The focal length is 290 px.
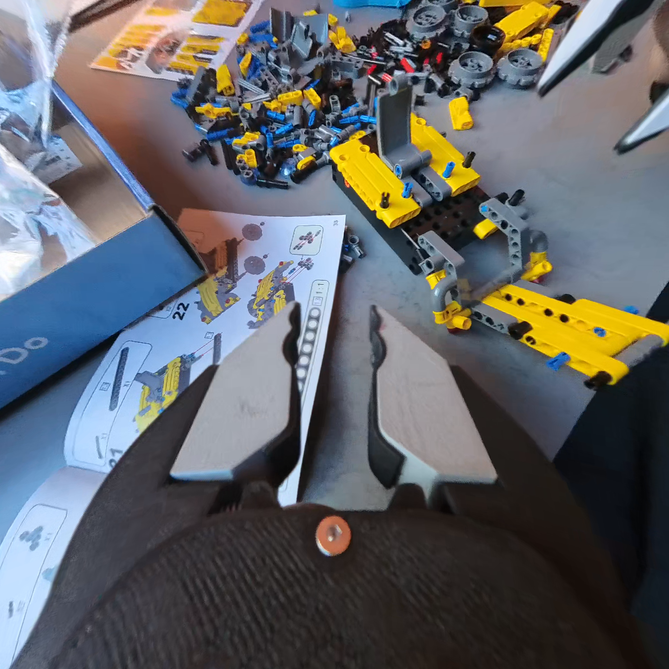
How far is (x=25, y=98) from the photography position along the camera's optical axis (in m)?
0.186

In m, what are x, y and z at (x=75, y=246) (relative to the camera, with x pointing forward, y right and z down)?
(0.175, -0.156, -0.053)

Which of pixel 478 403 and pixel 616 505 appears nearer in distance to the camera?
pixel 478 403

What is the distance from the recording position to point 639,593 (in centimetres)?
19.3

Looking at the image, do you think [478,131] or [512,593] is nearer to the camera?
[512,593]

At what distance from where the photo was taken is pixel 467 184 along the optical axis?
0.183 metres

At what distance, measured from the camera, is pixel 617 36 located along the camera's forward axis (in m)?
0.149

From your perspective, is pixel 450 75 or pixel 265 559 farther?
pixel 450 75

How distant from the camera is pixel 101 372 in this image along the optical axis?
17.1 centimetres

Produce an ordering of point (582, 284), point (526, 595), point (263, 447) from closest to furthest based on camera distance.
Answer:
point (526, 595), point (263, 447), point (582, 284)

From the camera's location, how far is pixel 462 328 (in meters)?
0.164

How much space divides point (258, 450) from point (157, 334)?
15.0cm

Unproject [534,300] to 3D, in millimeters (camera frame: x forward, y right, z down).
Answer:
(161, 112, -19)

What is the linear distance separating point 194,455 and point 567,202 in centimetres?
28.1

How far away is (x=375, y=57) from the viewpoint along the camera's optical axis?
27.3 cm

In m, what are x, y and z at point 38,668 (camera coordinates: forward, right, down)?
(0.040, -0.041, 0.046)

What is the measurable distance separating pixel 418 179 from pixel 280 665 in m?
0.219

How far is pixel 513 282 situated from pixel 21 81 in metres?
0.344

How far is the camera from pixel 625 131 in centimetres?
23.6

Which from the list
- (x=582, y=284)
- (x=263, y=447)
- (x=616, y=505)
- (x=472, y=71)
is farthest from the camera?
(x=472, y=71)

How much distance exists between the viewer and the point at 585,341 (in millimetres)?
132

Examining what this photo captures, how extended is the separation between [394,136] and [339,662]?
22.6 centimetres

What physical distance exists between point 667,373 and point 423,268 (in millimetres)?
265
